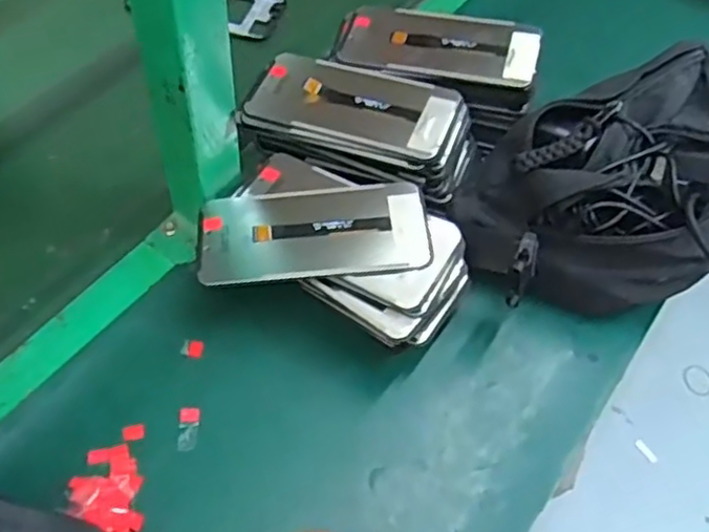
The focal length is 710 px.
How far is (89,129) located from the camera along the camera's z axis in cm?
61.5

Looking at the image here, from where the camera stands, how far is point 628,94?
0.540m

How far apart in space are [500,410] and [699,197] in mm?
208

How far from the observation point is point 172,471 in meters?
0.463

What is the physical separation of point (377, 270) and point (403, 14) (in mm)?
247

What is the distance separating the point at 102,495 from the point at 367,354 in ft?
0.645

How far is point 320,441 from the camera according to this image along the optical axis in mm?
479

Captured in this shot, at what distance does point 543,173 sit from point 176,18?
265mm

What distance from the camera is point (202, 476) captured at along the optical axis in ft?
1.523

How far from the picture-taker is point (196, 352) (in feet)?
1.654

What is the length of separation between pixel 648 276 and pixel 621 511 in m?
0.881

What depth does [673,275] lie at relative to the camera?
20.33 inches

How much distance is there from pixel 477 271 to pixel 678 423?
1002 millimetres

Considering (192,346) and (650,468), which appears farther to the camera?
(650,468)

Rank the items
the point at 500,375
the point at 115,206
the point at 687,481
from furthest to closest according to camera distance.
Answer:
the point at 687,481 > the point at 115,206 > the point at 500,375

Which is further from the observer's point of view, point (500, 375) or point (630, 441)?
point (630, 441)

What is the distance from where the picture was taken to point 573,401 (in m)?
0.512

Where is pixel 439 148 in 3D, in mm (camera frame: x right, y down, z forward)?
(61, -85, 516)

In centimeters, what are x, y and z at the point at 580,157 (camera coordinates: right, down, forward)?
(16.3, -7.9, 52.2)

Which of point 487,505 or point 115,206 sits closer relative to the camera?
point 487,505

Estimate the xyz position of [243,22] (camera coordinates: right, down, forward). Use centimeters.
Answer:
(-11.5, -25.3, 72.5)

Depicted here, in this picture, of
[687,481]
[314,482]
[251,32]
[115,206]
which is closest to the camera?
[314,482]

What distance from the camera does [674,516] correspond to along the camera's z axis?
4.208 feet
